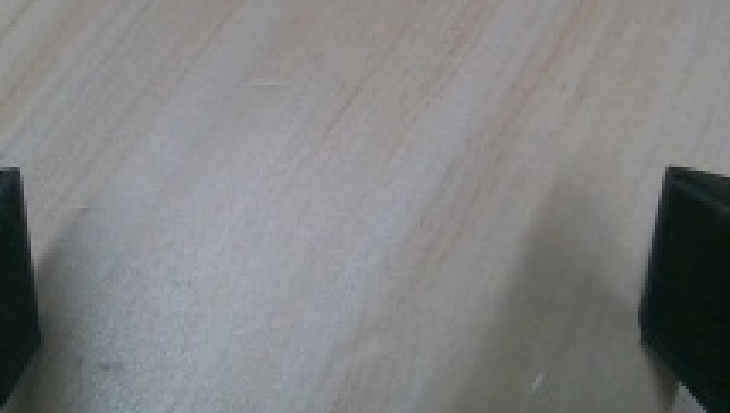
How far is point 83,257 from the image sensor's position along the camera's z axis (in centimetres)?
10.3

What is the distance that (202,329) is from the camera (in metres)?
0.102

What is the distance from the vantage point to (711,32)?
0.135 meters

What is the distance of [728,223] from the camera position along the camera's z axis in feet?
0.252

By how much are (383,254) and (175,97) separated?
4.2cm

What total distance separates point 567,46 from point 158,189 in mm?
73

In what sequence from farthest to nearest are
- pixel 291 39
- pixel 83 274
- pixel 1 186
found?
pixel 291 39 > pixel 83 274 > pixel 1 186

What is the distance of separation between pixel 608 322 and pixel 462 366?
22 mm

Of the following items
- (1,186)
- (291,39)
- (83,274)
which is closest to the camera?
(1,186)

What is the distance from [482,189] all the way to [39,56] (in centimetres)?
7.5

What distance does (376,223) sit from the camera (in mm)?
112

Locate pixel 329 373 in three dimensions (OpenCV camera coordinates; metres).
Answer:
(-0.005, 0.022, 0.102)

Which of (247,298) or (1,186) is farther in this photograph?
(247,298)

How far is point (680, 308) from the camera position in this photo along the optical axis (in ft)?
0.277

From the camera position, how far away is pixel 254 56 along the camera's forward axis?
122mm

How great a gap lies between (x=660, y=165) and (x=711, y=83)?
0.066 feet

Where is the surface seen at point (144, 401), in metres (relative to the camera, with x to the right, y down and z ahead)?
(-0.029, 0.026, 0.097)

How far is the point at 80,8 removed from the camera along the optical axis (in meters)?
0.121

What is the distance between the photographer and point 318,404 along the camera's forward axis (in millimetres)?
100

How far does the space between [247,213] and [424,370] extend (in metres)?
0.034

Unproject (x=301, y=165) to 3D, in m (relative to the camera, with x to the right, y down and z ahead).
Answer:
(-0.010, -0.006, 0.114)

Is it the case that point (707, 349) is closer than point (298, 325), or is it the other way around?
point (707, 349)

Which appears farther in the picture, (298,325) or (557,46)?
(557,46)
